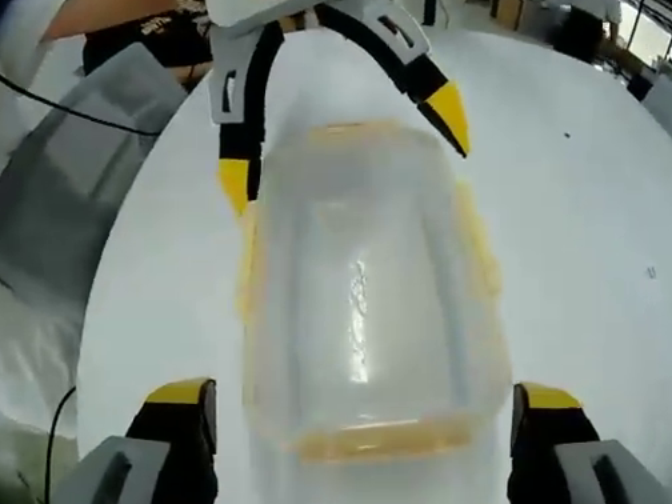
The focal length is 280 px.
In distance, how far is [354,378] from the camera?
0.16 m

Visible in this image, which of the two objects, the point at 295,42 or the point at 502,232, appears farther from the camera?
the point at 295,42

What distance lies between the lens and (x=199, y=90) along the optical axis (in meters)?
0.43

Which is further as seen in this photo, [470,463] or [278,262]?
[278,262]

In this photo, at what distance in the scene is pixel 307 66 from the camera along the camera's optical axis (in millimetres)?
402

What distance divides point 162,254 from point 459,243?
0.26 metres

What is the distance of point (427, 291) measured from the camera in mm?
182

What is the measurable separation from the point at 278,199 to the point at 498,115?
286mm

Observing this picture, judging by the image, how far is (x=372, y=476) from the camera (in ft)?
0.41

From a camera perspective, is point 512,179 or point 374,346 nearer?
point 374,346

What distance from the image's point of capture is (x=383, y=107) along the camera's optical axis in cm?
30.2

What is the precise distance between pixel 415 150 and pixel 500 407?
0.767 ft

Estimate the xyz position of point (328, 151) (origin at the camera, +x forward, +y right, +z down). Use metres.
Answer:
(0.268, -0.008, -0.100)

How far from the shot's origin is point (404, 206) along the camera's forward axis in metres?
0.22

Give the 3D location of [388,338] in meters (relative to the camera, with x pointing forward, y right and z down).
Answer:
(0.169, 0.033, 0.054)

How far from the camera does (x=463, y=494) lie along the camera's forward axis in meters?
0.11

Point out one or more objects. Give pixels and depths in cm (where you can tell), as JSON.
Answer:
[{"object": "grey bag", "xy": [67, 176]}, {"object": "container", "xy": [360, 298], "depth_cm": 18.7}, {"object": "cable", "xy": [54, 104]}]

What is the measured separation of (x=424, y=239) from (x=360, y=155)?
4.27 inches
